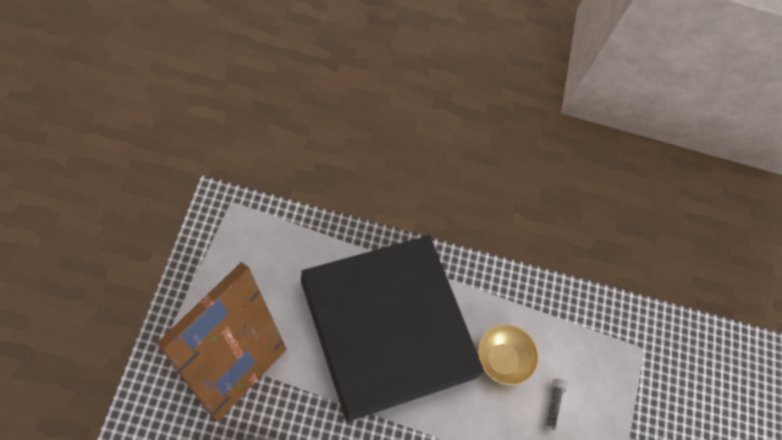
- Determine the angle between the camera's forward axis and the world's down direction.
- ~26°
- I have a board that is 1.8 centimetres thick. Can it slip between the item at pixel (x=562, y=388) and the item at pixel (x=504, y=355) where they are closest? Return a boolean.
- true
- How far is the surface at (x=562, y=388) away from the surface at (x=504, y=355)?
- ~9.9 centimetres
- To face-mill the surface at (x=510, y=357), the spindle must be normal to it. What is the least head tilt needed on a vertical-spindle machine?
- ~0°
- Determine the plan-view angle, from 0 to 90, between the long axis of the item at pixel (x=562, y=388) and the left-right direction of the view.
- ~72°
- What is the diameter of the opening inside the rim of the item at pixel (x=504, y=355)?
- ~9.0 centimetres
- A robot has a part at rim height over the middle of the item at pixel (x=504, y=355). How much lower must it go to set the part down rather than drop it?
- ~2.7 centimetres
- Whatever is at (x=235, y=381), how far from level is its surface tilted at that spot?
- ~72°
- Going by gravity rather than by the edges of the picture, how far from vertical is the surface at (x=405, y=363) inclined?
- ~90°
